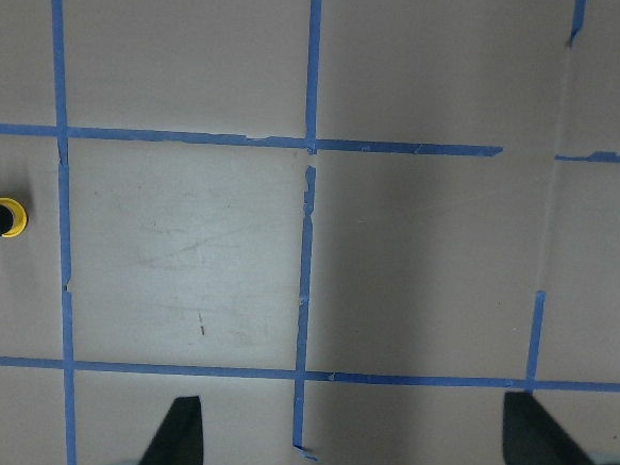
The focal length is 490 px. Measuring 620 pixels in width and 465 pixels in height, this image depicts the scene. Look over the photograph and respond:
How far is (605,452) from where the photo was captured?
53.4cm

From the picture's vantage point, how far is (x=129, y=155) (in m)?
0.479

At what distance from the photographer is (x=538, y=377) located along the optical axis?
518 mm

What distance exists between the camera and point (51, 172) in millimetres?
482

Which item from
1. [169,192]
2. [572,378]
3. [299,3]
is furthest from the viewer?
[572,378]

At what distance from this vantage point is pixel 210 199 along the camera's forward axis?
48.6 centimetres

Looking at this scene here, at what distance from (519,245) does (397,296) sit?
132 millimetres

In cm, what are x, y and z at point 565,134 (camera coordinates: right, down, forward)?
(24.7, -9.5, 47.5)

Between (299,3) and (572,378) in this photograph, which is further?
(572,378)

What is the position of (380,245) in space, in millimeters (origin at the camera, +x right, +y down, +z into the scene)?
(70, 13, 494)

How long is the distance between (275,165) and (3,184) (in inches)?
10.59

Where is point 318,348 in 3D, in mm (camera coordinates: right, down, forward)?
(9, 120, 513)

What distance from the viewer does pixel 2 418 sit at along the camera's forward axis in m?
0.527

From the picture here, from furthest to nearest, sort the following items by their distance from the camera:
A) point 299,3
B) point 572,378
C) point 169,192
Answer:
point 572,378 > point 169,192 > point 299,3

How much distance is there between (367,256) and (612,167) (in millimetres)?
254

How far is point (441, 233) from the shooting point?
1.614ft

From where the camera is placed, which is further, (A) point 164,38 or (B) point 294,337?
(B) point 294,337

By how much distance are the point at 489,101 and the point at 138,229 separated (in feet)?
1.194

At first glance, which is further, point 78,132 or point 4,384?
point 4,384

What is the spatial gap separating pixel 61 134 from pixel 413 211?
35.1 centimetres

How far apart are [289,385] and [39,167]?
33.3cm

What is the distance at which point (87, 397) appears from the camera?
1.715 ft

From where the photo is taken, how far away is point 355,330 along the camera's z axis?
510mm
